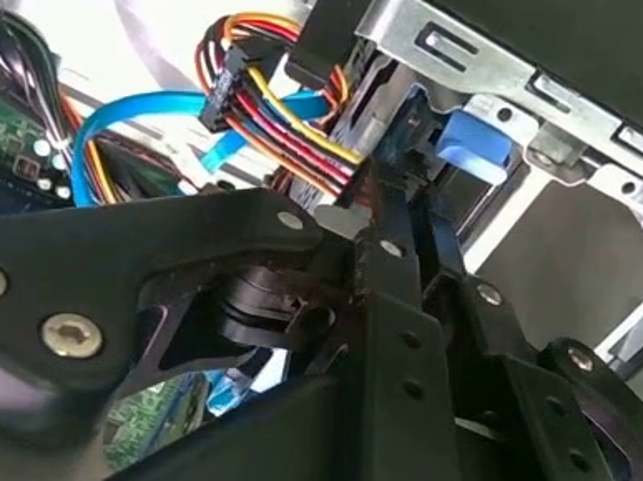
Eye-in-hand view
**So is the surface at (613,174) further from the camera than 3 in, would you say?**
Yep.

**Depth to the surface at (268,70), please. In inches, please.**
6.1 in.

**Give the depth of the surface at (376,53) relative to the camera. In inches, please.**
8.0 in.

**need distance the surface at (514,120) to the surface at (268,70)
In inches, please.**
2.3 in.

